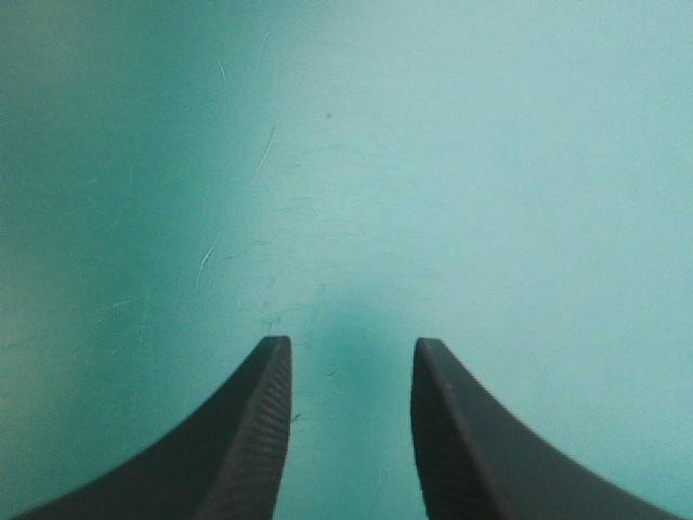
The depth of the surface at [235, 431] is 8 cm.
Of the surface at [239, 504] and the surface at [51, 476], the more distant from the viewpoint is the surface at [51, 476].
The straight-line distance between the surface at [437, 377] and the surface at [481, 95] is 27 cm.
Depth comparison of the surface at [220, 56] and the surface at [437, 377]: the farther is the surface at [220, 56].
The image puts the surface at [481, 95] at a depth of 33 cm.
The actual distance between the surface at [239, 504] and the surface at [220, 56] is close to 31 cm.
